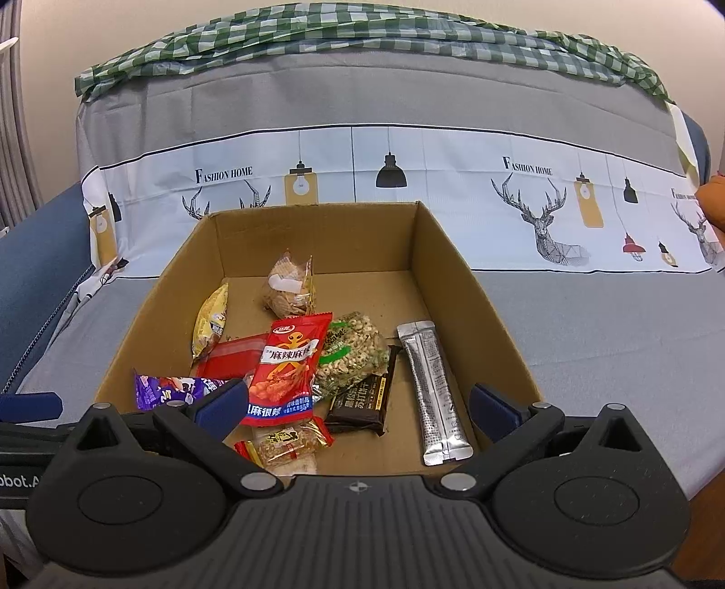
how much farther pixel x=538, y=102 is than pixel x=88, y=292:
4.1 inches.
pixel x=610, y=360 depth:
14.1 inches.
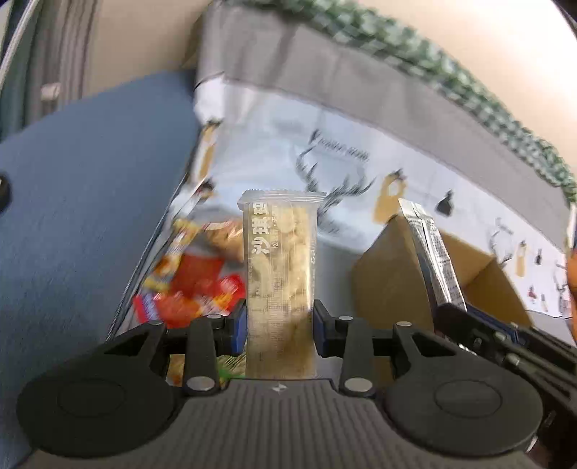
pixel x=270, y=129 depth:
19.9 inches.
